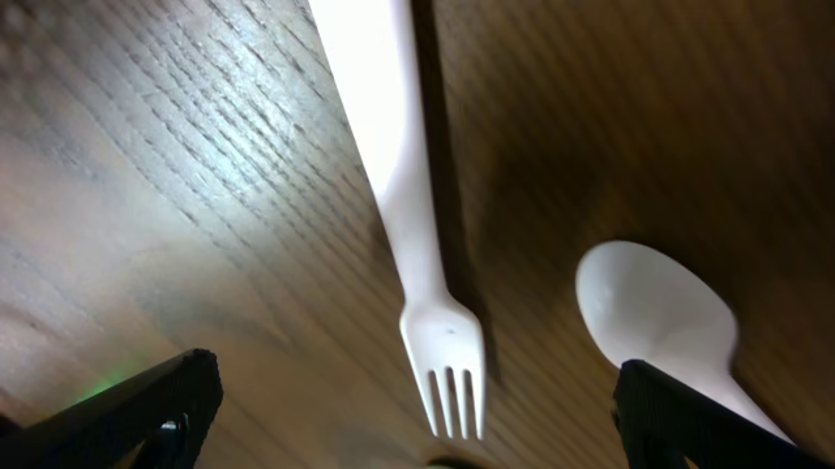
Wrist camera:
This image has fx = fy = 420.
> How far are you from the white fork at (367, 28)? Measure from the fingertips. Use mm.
81 mm
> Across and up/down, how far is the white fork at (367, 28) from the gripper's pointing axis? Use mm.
left: 10 mm and up: 74 mm
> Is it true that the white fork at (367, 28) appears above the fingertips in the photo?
yes
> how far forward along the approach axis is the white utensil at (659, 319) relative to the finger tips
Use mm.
24 mm
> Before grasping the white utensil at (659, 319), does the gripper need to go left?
no
